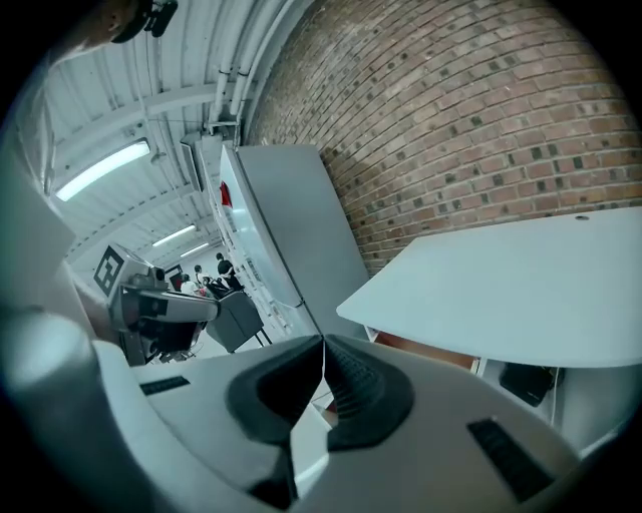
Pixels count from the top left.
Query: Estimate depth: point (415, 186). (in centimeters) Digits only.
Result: 61.2
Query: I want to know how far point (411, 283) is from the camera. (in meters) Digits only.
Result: 0.386
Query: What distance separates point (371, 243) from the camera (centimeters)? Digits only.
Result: 96.5
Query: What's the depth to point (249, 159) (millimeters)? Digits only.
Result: 614
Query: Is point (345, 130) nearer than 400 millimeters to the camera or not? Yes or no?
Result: No
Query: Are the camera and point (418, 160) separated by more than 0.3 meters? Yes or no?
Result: Yes
